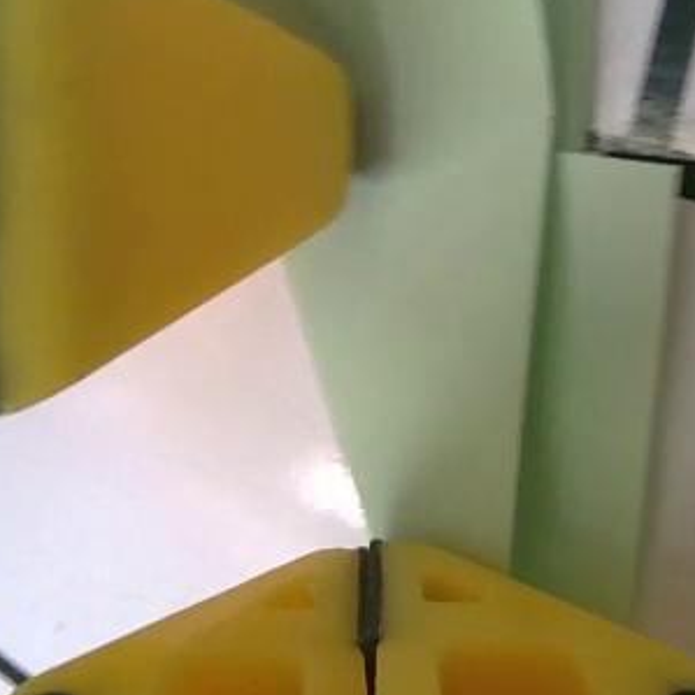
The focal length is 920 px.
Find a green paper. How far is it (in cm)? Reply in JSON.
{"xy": [607, 254], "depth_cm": 8.5}
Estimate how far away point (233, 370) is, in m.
0.11
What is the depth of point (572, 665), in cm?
6.8
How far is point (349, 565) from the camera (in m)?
0.08
